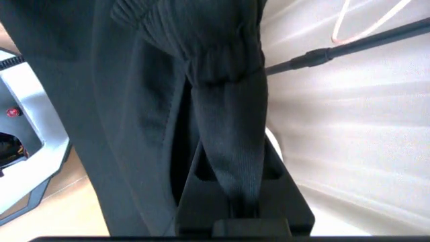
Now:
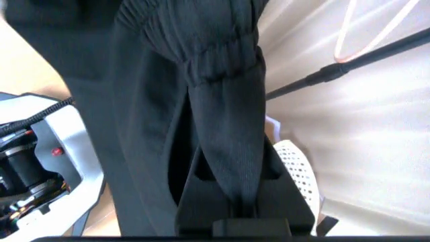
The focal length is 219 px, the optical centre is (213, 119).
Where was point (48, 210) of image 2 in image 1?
[2, 175]
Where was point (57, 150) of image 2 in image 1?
[13, 111]
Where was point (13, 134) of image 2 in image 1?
out of view
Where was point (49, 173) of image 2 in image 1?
[3, 136]
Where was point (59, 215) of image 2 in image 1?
[14, 181]
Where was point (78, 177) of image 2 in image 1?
[39, 142]
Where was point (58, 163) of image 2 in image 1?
[15, 124]
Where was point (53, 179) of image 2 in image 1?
[8, 142]
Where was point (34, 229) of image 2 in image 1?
out of view
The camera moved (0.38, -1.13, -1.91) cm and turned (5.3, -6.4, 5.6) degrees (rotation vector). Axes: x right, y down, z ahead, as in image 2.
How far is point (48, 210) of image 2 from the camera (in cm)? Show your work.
In image 1: (2, 175)
Lens distortion: small
Corrected for the turn = (2, 175) rotated by (-5.3, 6.4, -5.6) degrees = (46, 209)
Shift in x = 46 - 48 = -2 px, too small to triangulate
Estimated depth ~ 73.3 cm
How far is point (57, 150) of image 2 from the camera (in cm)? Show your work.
In image 1: (13, 111)
Lens distortion: small
Corrected for the turn = (13, 111) rotated by (-5.3, 6.4, -5.6) degrees = (54, 148)
Shift in x = 54 - 57 = -3 px, too small to triangulate
Estimated depth ~ 73.6 cm
